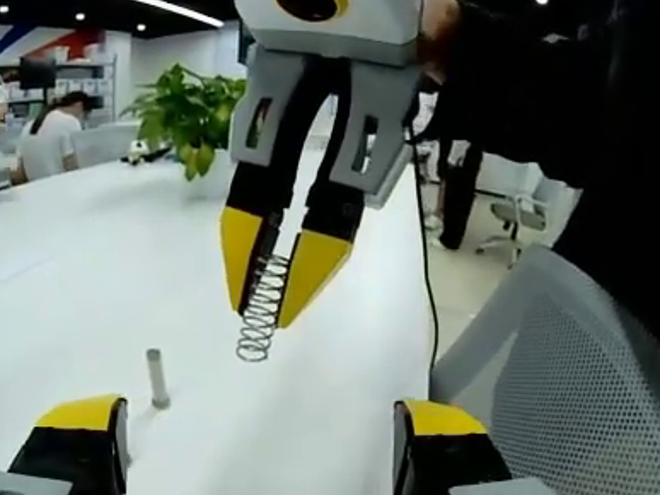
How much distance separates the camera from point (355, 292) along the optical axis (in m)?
0.492

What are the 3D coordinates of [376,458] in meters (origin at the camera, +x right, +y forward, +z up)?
(0.042, 0.246, -0.162)

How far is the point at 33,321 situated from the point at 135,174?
86.6 centimetres

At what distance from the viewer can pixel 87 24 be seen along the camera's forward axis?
4.098m

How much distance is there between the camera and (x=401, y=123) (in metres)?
0.148

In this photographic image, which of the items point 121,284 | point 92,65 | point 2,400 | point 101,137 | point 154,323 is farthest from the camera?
point 92,65

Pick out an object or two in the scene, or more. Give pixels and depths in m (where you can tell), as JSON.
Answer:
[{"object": "pin", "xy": [159, 378], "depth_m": 0.246}, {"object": "grey mesh chair", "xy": [584, 410]}]

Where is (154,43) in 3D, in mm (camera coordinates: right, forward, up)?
(-3066, 5255, 3760)

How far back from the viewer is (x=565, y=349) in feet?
0.723

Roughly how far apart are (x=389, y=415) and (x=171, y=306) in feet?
0.912

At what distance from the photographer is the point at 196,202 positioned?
2.651 ft

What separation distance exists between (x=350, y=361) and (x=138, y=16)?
6614 mm

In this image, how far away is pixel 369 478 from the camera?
0.227 metres

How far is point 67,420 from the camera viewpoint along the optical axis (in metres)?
0.068

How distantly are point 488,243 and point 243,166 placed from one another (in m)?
3.128

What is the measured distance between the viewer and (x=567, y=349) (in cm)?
21.9

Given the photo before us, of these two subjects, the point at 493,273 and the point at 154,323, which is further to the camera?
the point at 493,273

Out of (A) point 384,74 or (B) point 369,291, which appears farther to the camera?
(B) point 369,291
